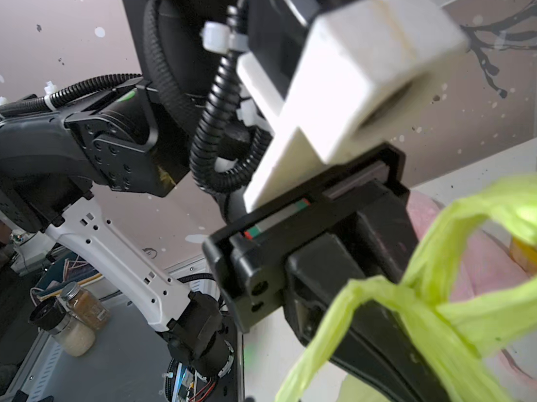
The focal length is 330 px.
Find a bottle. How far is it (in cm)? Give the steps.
Location: (85, 305)
Edge pixels: (64, 287), (105, 324)
Apparent size = sqrt((105 - 64)^2 + (324 - 287)^2) = 55 px
Real size ≈ 12.3 cm
Distance from the camera = focal length * real size / apparent size = 330 * 12.3 / 55 = 73.8 cm
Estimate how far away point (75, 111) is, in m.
0.25
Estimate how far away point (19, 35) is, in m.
0.56
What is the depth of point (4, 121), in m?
0.30
